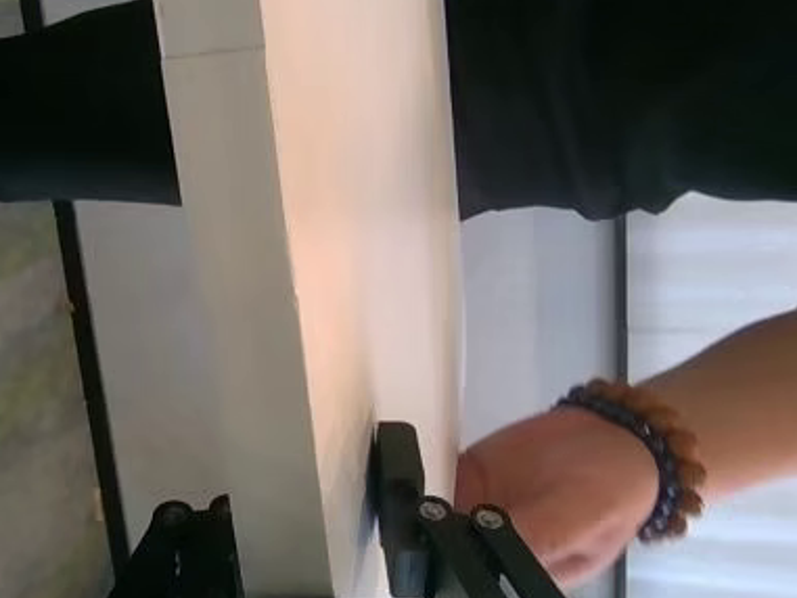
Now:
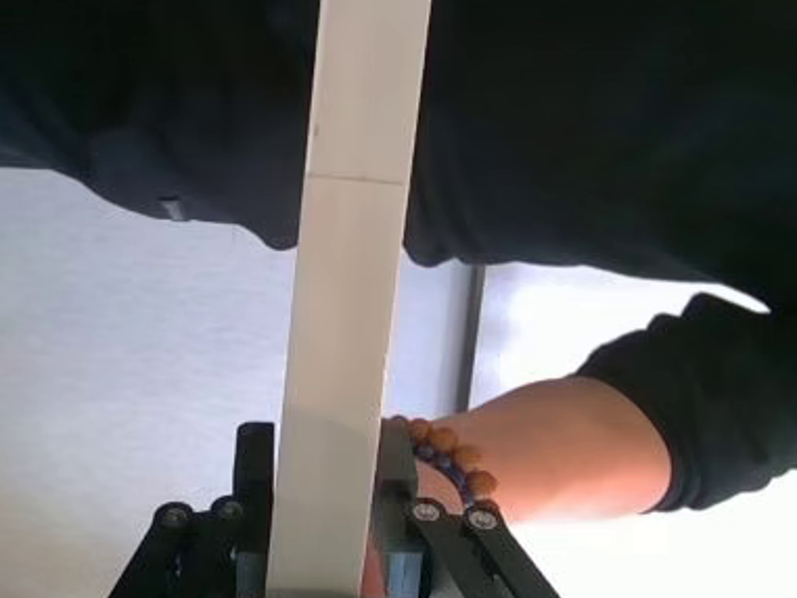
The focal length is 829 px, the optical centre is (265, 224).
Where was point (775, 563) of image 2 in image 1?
out of view
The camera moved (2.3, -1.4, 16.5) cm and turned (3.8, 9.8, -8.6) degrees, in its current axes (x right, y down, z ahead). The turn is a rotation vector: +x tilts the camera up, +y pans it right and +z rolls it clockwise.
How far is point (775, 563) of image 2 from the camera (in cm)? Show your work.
In image 1: out of view, so can't triangulate
Depth by eye ≈ 119.7 cm
